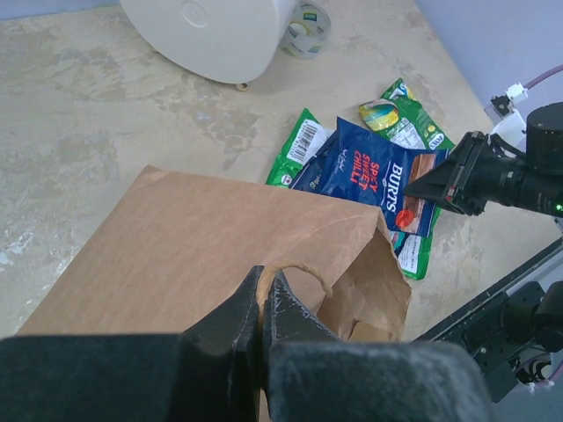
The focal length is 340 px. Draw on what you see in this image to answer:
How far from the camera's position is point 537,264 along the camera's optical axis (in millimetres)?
637

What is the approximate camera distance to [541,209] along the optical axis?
37.7cm

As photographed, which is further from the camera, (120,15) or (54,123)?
(120,15)

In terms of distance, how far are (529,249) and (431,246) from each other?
224 mm

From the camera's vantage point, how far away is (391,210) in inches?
20.07

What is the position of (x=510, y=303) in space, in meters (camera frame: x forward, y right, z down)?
(0.579, 0.385, 0.154)

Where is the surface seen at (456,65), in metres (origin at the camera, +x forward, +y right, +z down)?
(0.768, 0.388, -0.337)

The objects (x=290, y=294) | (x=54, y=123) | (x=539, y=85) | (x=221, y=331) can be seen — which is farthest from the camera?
(x=539, y=85)

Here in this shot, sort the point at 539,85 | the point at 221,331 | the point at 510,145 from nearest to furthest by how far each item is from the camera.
1. the point at 221,331
2. the point at 510,145
3. the point at 539,85

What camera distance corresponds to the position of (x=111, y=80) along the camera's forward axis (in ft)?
1.710

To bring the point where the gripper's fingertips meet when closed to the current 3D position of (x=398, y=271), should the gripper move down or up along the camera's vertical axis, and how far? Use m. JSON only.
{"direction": "down", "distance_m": 0.024}

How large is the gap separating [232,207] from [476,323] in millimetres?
474

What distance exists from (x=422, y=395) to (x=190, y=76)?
60.6cm

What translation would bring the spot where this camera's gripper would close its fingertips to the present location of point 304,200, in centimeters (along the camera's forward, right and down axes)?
(12.5, 2.3, -3.5)

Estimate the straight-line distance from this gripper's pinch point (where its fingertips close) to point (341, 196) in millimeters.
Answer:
342

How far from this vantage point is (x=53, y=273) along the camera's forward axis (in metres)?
0.424

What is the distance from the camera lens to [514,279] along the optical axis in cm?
61.2

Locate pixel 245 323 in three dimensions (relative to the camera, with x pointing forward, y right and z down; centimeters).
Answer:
(8.4, -1.0, 2.7)

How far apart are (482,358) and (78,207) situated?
64.0 cm

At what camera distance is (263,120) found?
571mm

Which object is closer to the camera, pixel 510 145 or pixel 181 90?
pixel 510 145

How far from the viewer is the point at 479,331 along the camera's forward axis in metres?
0.552

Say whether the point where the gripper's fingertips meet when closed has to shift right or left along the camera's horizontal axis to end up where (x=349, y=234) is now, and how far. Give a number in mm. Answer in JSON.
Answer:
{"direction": "right", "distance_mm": 49}

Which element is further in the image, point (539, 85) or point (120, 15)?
point (539, 85)

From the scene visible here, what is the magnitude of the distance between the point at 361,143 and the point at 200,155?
24.4 centimetres

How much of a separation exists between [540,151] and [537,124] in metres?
0.029

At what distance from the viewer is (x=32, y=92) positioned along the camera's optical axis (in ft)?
1.586
